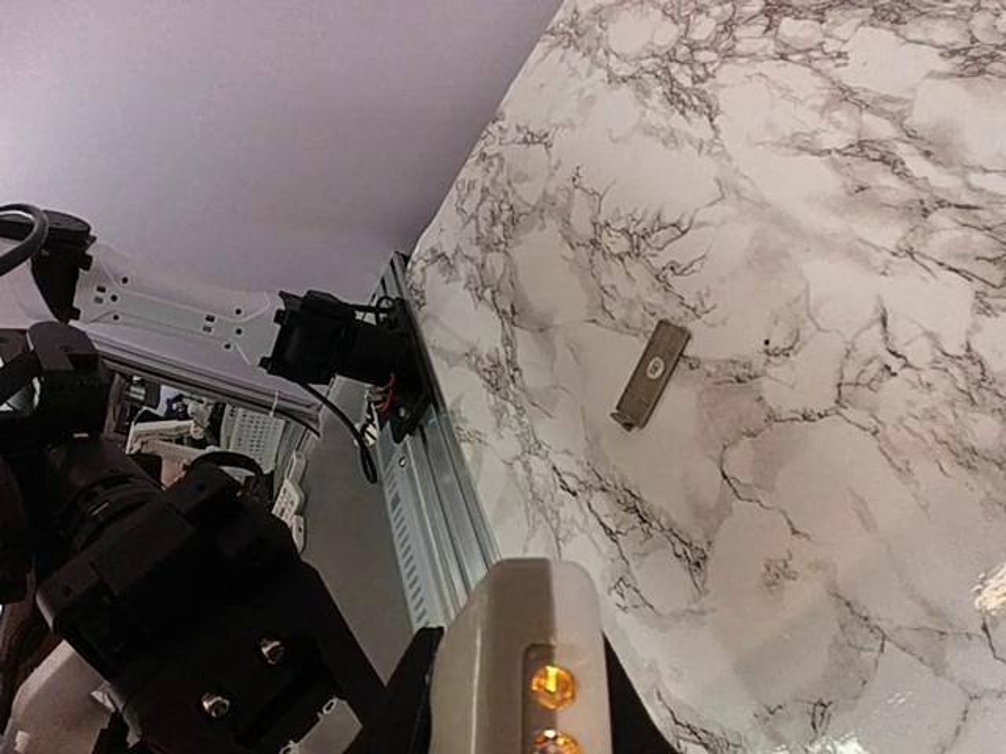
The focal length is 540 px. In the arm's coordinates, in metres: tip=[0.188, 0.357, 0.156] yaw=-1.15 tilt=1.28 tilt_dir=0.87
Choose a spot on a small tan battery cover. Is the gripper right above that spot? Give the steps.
Small tan battery cover: at (651, 376)
Going straight down, the gripper lands at: (814, 628)
Error right in the image: about -0.056 m
Error up in the image: about 0.141 m
Image right, in the arm's axes = (cos(yaw), sin(yaw)) = (cos(-1.15), sin(-1.15)) = (0.408, -0.913)
Image up, in the arm's axes = (-sin(yaw), cos(yaw)) = (0.913, 0.408)
Move = error right * image right + error up * image up = -0.056 * (0.408, -0.913) + 0.141 * (0.913, 0.408) = (0.106, 0.109) m
Target = tip + move = (0.188, 0.357) + (0.106, 0.109) = (0.294, 0.466) m
Length of the move = sqrt(0.106^2 + 0.109^2) = 0.152 m
Lined up (within 0.02 m)? 0.152 >= 0.02, so no
